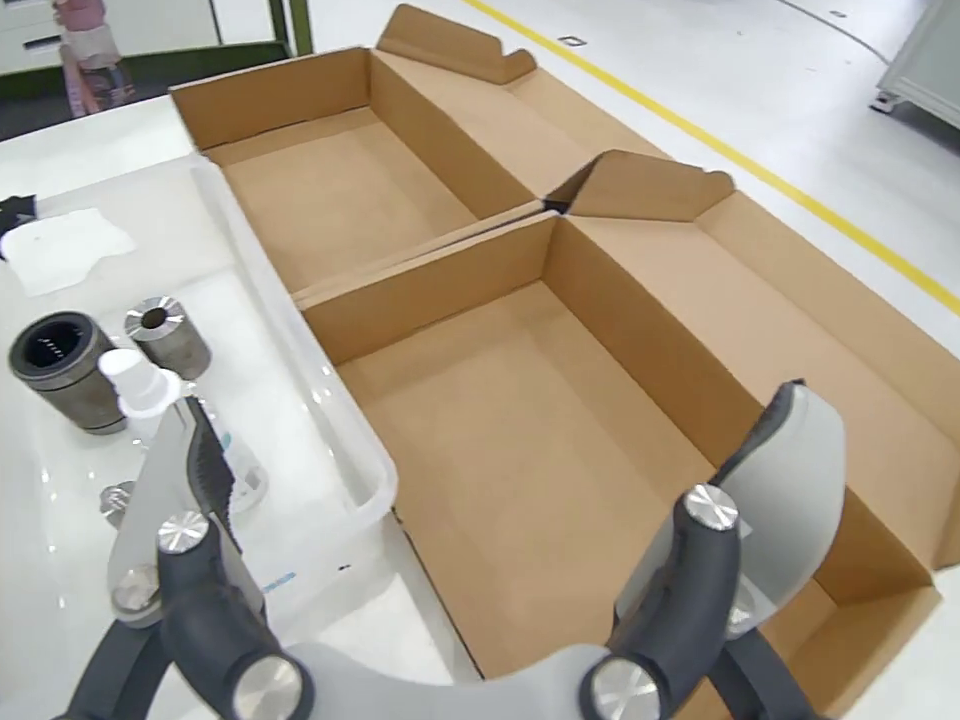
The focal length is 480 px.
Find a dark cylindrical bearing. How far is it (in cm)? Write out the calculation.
Location: (73, 384)
Edges: (52, 404), (106, 336)
Size in the image = √((106 − 52)² + (404 − 336)²) = 87 px
Actual size ≈ 5.0 cm
Depth = focal length × actual size ÷ size in the image = 480 × 5.0 ÷ 87 = 27.6 cm
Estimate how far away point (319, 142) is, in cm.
51.3
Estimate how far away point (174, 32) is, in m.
1.563
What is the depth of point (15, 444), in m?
0.307
